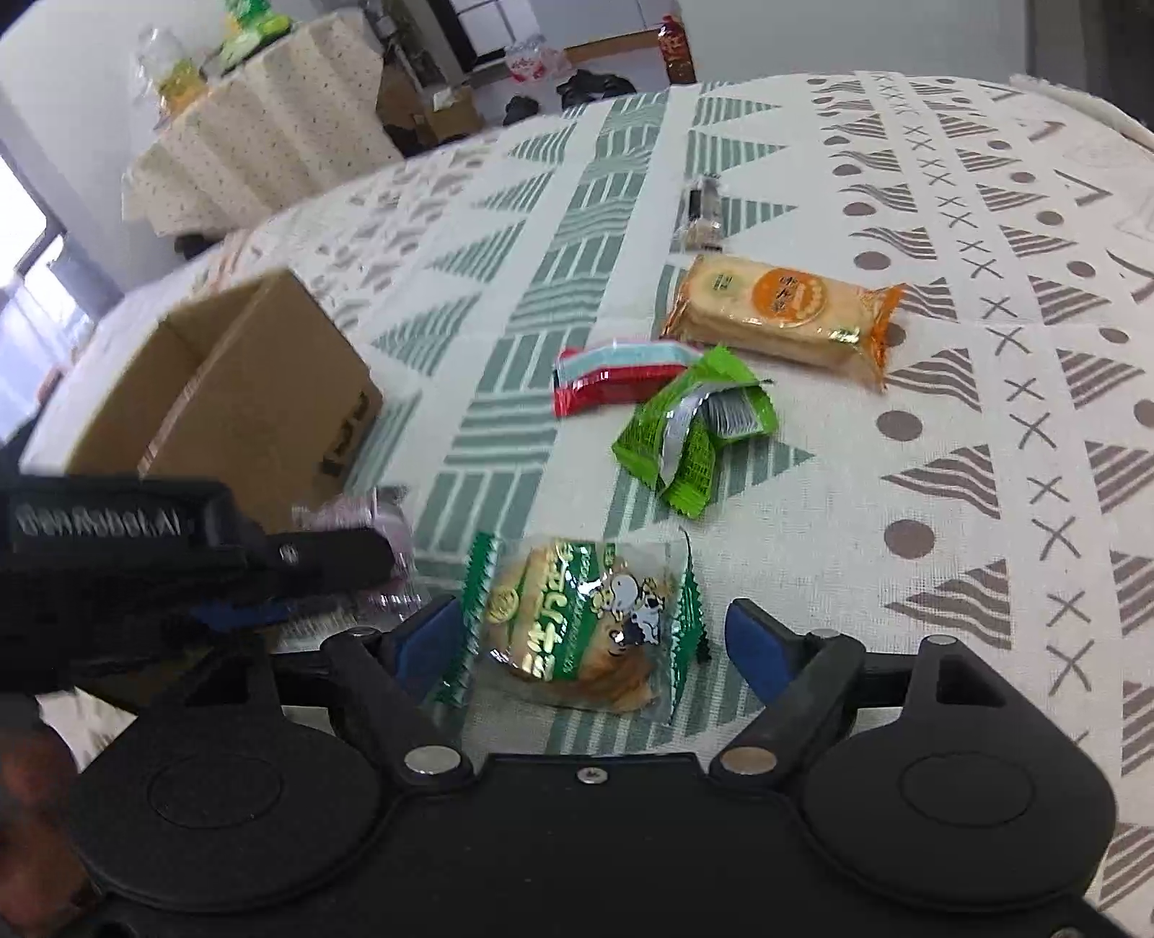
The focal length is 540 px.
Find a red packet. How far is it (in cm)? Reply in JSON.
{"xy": [621, 376], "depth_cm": 20.7}
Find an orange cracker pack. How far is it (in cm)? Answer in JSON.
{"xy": [783, 309], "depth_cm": 19.2}
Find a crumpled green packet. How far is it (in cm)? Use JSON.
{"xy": [693, 432], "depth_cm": 16.8}
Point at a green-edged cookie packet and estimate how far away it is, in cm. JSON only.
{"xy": [577, 623], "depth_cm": 12.6}
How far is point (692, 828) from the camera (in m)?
0.046
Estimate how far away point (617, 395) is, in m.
0.213
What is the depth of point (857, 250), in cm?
22.1
